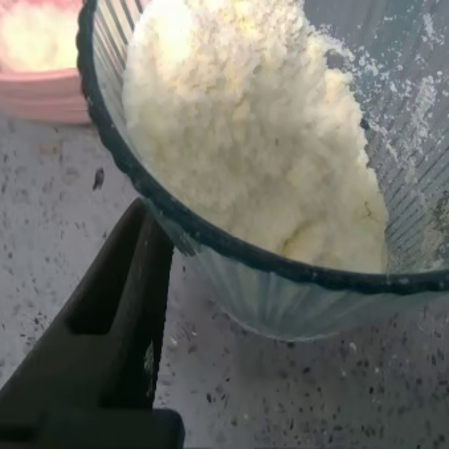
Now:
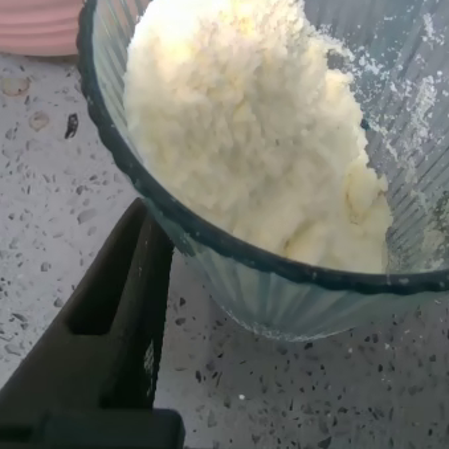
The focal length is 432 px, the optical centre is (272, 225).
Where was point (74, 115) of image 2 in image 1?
[101, 170]
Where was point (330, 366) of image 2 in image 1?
[324, 388]
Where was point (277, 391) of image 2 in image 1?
[277, 411]
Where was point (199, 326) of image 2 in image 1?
[208, 353]
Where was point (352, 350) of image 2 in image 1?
[344, 373]
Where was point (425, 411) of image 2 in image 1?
[410, 428]
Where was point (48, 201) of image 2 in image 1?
[78, 245]
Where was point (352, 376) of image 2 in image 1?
[344, 397]
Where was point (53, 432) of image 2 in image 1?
on the gripper
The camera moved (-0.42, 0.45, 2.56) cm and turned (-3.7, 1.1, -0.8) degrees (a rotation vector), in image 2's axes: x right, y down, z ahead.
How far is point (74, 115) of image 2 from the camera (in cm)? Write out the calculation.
Match in image 1: (101, 170)
Lens distortion: small
With the camera's turn undone = (101, 170) rotated by (3.7, -1.1, 0.8) degrees = (90, 138)
Disparity in y = 138 - 115 = 23 px
Pixels from centre = 138 - 225 = -87 px
Depth = (focal length * move down - pixels from centre * move ahead) / disparity = (432 * 0.45 - (-87) * 2.56) / 23 = (194.4 - (-222.72)) / 23 = 417.12 / 23 = 18.1 cm
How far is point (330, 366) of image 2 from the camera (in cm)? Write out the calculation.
Match in image 1: (324, 388)
Lens distortion: small
With the camera's turn undone = (324, 388) rotated by (3.7, -1.1, 0.8) degrees = (313, 357)
Disparity in x = 313 - 330 = -17 px
Pixels from centre = 313 - 272 = 41 px
Depth = (focal length * move right - pixels from centre * move ahead) / disparity = (432 * (-0.42) - 41 * 2.56) / (-17) = (-181.44 - 104.96) / (-17) = -286.4 / (-17) = 16.8 cm
